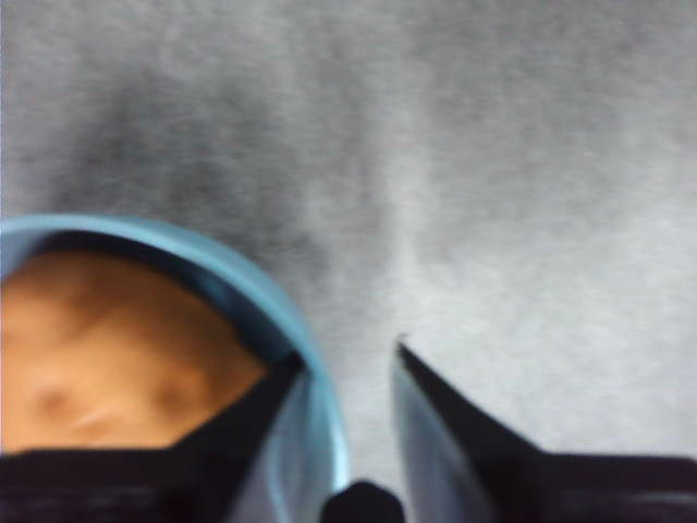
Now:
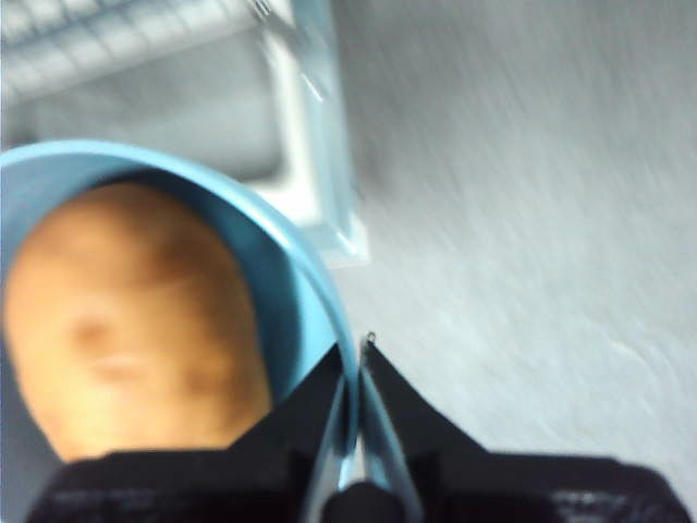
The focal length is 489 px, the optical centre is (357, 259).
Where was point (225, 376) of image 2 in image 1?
moved
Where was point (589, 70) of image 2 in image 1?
out of view
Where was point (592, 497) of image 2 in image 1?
on the gripper
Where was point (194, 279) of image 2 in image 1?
moved
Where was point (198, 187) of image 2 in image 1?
moved
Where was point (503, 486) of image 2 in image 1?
on the gripper
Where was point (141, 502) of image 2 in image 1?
on the gripper
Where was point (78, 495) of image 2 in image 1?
on the gripper
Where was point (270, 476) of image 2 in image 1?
on the gripper
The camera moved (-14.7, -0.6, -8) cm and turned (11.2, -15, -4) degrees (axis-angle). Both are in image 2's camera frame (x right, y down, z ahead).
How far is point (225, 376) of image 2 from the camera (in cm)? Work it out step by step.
Match in image 1: it moved, so can't triangulate
Depth by eye: about 13.4 cm
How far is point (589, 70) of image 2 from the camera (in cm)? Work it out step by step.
Match in image 1: out of view, so can't triangulate
Depth by eye: about 24.6 cm
